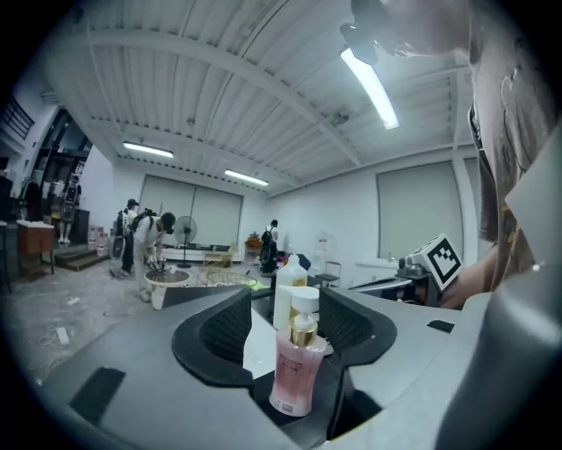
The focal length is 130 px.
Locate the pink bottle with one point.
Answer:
(294,370)

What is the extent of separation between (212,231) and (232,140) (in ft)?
10.339

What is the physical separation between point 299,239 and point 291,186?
182.3 cm

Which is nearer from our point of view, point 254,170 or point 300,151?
point 300,151

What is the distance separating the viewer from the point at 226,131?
216.2cm

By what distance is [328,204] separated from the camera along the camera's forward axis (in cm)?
342.1

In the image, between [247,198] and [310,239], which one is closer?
[310,239]

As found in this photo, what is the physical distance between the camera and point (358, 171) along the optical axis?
2.908 meters

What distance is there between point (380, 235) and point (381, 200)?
29.49 inches

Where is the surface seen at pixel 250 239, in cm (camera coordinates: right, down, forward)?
(-131.0, 56.5, 481.8)

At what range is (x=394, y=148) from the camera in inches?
80.87

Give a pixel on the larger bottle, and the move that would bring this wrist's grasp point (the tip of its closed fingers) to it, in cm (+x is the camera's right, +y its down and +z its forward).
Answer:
(287, 281), offset (-0.3, 12.6, 28.7)

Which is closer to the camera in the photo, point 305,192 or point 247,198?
point 305,192

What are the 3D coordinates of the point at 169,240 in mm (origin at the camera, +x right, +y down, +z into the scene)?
(-3703, 510, 3404)

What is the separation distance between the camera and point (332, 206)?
333.0 centimetres

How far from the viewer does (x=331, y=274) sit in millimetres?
2633

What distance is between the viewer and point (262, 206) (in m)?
5.393

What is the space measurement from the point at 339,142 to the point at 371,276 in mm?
2363

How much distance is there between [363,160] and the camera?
2.578 meters
